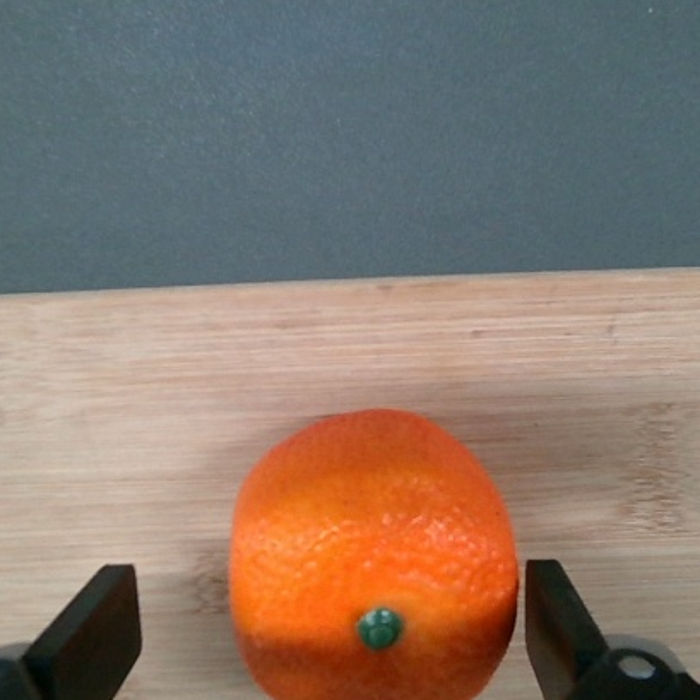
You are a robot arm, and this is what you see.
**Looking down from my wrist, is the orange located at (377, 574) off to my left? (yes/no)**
no

